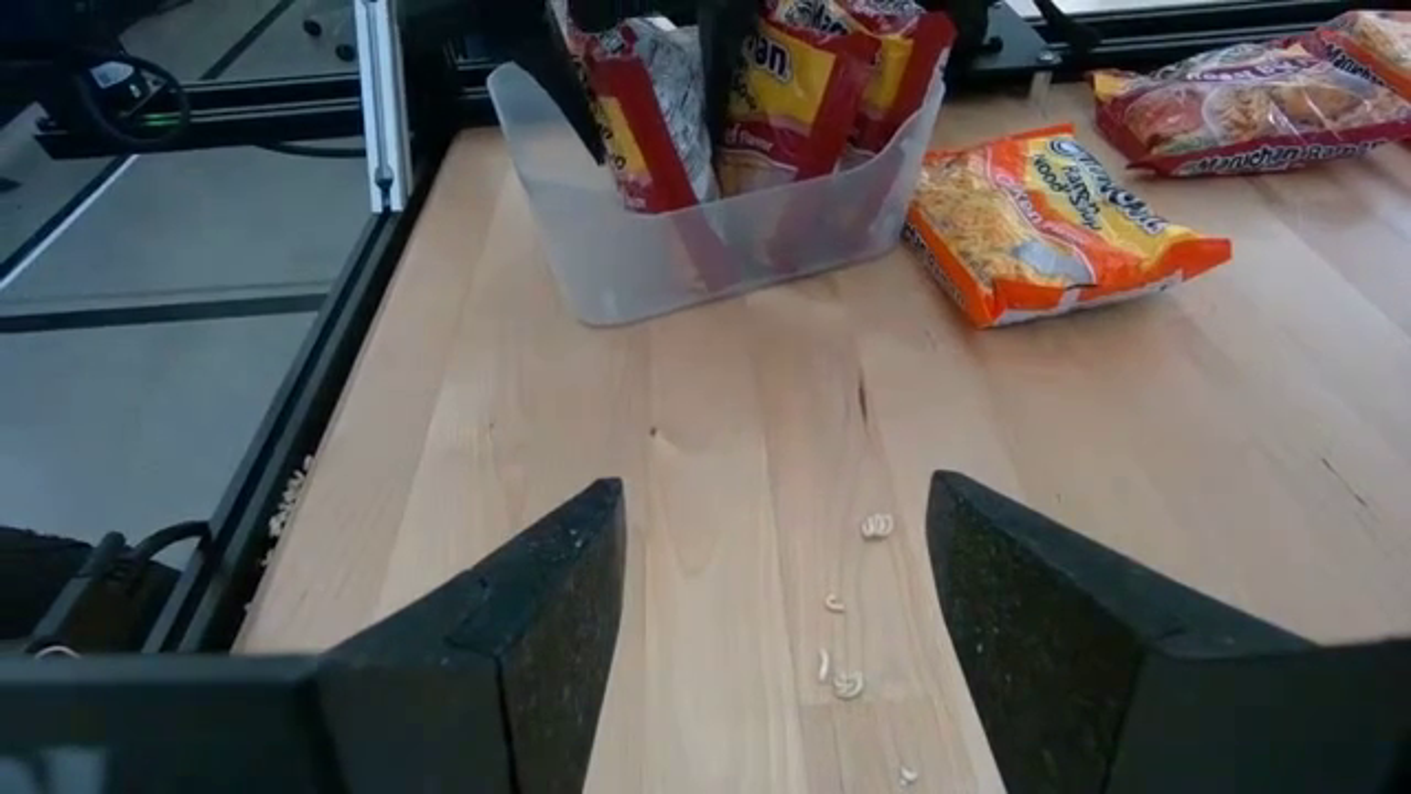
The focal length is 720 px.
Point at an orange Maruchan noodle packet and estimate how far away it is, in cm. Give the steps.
Location: (805, 69)
Edges: (730, 99), (849, 129)
Size in the image = √((849 - 730)² + (129 - 99)²) = 123 px
Actual size ≈ 5.7 cm
Depth = focal length × actual size / size in the image = 720 × 5.7 / 123 = 33.4 cm
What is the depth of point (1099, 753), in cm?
6.7
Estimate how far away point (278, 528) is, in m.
0.277
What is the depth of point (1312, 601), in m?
0.225
